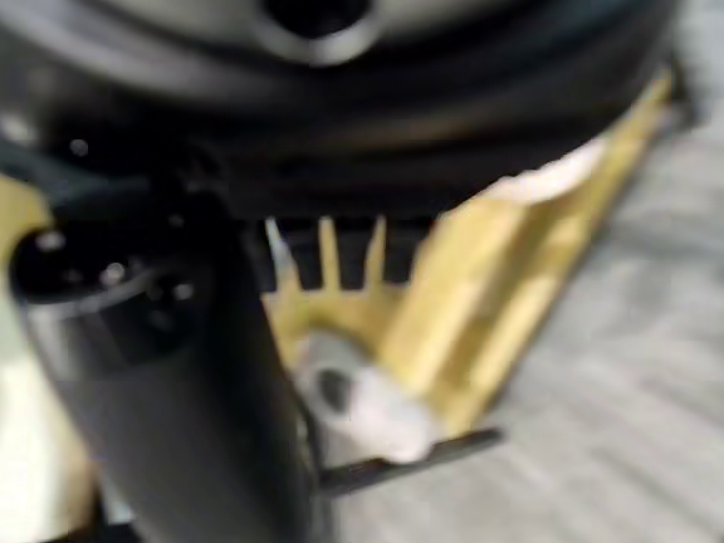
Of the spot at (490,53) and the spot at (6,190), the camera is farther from the spot at (6,190).
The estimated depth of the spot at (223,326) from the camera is 0.057m.
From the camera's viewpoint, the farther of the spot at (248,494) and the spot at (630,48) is the spot at (248,494).
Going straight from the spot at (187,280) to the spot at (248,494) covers 0.045m.
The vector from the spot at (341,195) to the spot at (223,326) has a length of 0.028m.
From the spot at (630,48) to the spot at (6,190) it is 0.433m.
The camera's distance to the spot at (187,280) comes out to 0.053m.
